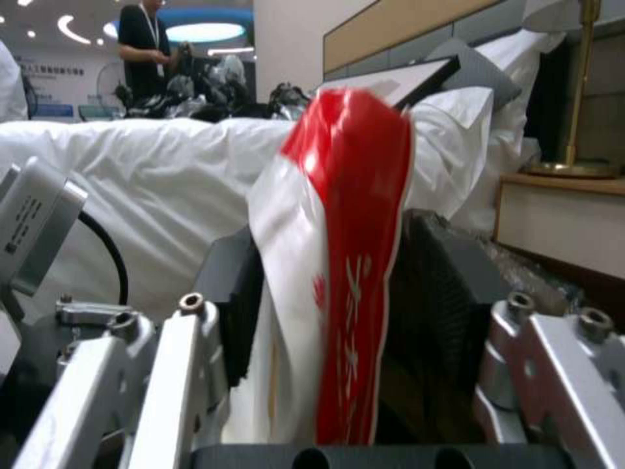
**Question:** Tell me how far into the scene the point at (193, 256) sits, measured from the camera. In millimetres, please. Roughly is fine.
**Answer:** 592

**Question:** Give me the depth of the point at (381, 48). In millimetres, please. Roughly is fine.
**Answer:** 1897

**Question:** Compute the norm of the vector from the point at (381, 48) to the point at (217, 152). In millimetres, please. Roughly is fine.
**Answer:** 1589

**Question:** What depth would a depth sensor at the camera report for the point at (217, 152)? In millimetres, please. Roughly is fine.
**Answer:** 608

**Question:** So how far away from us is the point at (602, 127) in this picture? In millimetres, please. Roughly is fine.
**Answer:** 1025

